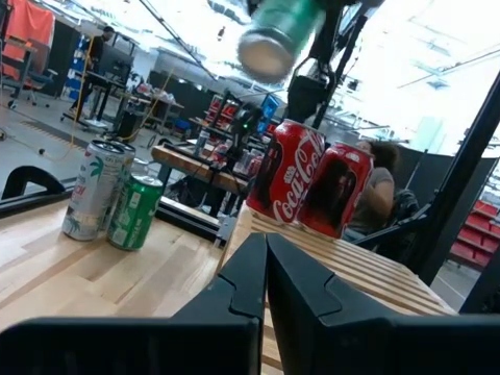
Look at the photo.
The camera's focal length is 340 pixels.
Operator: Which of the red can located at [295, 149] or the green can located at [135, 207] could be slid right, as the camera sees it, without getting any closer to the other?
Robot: the red can
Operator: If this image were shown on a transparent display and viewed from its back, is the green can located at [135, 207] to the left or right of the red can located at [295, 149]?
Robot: right
